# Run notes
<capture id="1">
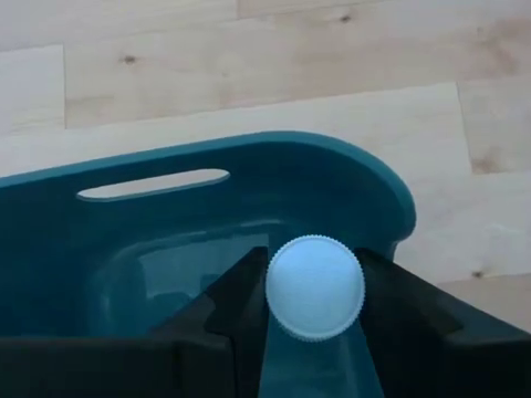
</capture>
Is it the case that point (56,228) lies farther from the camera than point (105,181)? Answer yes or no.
Yes

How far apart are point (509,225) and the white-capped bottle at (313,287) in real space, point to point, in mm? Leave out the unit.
120

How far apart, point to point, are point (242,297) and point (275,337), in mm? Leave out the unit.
95

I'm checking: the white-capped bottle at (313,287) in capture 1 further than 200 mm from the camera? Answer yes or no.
No

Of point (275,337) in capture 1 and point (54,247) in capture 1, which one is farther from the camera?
point (275,337) in capture 1

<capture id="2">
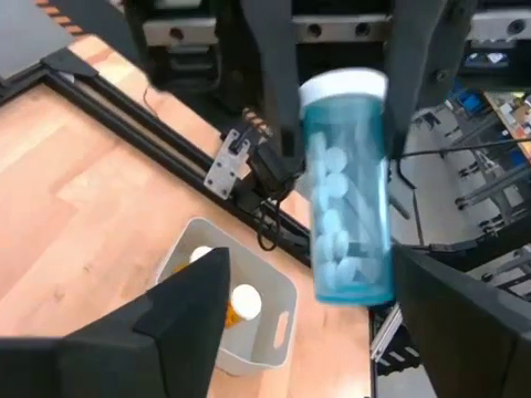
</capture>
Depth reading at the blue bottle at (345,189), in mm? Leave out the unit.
100

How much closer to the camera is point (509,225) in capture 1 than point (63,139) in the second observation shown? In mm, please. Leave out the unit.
356

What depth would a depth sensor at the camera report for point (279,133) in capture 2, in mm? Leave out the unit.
105

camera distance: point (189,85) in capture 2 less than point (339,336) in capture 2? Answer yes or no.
Yes

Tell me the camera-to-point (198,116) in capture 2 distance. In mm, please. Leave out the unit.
740

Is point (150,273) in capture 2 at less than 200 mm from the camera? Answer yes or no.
No

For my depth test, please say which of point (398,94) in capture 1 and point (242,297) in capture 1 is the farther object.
point (398,94) in capture 1

